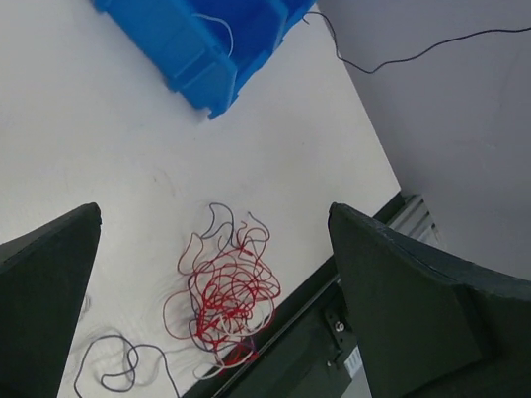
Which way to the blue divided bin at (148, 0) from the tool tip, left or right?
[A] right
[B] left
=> B
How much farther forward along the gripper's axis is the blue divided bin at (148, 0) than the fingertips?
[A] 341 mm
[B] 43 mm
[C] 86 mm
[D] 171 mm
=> A
